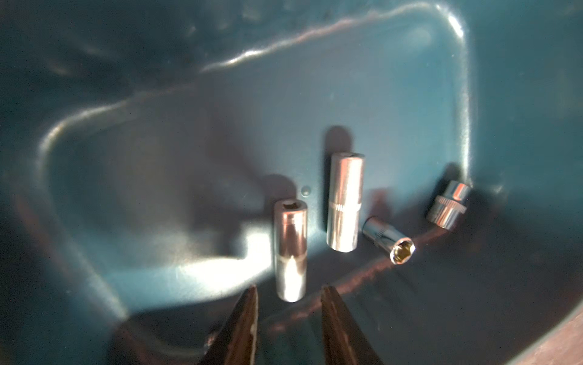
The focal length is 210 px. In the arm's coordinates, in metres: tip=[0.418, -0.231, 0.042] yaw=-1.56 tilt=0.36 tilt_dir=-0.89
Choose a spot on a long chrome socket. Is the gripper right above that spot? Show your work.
Long chrome socket: at (290, 252)
Where the gripper would land: (283, 280)
Error right in the image ≈ 0.003 m
Error up in the image ≈ 0.016 m
Image right, in the arm's axes = (cos(yaw), sin(yaw)) = (cos(-1.56), sin(-1.56)) = (0.011, -1.000)
Image up, in the arm's axes = (-sin(yaw), cos(yaw)) = (1.000, 0.011)
Move = error right × image right + error up × image up = 0.003 × (0.011, -1.000) + 0.016 × (1.000, 0.011) = (0.016, -0.003) m
Goal = tip + move = (0.418, -0.231) + (0.016, -0.003) = (0.434, -0.234) m
Length of the move = √(0.016² + (-0.003)²) = 0.016 m
Lined up (within 0.02 m)? 0.016 < 0.02, so yes
